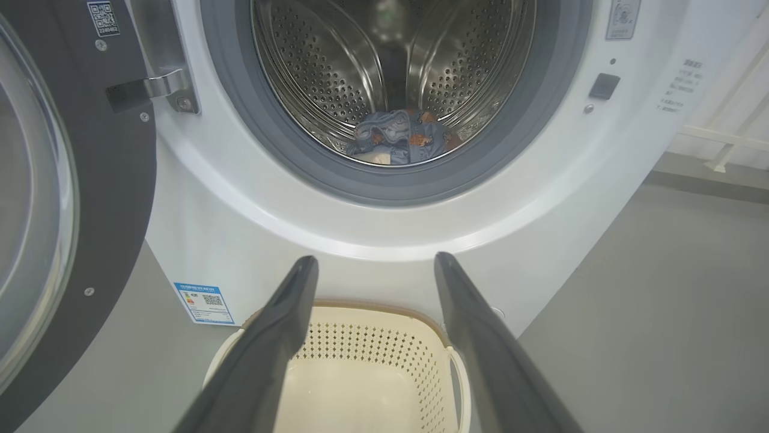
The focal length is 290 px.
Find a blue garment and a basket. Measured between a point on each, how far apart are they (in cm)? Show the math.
Blue garment: pixel (404, 133), depth ≈ 47.6 cm
Basket: pixel (367, 382), depth ≈ 46.7 cm
Offset in the image plane ≈ 40.6 cm
Depth offset = 47.6 - 46.7 = 0.9 cm
Distance = √(offset in the image plane² + depth offset²) = √(40.6² + 0.9²) = 40.6 cm
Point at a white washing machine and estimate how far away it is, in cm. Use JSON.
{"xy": [559, 83], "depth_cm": 26.6}
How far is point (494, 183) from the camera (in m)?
0.337
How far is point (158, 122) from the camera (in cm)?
27.0
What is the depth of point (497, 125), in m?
0.322
